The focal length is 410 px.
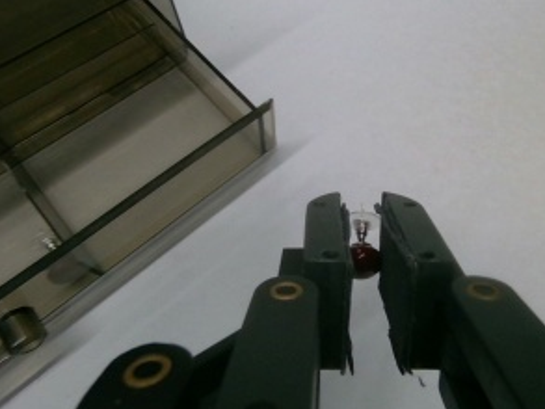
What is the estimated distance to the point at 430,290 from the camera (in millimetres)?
71

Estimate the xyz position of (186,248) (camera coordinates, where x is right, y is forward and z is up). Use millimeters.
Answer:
(-30, 150, -16)

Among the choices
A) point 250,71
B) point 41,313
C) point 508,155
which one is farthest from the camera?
point 250,71

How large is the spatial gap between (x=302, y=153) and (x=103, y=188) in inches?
3.03

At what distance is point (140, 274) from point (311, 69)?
111 mm

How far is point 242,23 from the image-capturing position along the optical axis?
19.3 centimetres

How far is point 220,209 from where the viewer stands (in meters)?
0.16

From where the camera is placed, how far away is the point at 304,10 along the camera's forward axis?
0.20 meters

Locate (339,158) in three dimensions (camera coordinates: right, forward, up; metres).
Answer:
(0.027, 0.161, 0.018)

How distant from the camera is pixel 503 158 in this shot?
0.515ft

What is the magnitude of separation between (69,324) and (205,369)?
0.326 feet

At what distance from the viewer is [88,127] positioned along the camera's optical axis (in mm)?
172

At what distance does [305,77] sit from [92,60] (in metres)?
0.08

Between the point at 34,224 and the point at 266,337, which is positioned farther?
the point at 34,224

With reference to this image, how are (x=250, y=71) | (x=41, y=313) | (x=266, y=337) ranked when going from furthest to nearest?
1. (x=250, y=71)
2. (x=41, y=313)
3. (x=266, y=337)

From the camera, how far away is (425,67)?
178mm

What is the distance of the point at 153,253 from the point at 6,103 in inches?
2.87

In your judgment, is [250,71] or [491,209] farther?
[250,71]

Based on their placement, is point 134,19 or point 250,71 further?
point 250,71

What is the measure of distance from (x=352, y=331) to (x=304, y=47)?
12.7 cm

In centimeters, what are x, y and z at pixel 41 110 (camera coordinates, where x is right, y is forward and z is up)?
(-8.6, 16.3, 3.6)

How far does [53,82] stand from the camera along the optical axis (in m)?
0.16

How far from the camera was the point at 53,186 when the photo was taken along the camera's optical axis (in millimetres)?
162
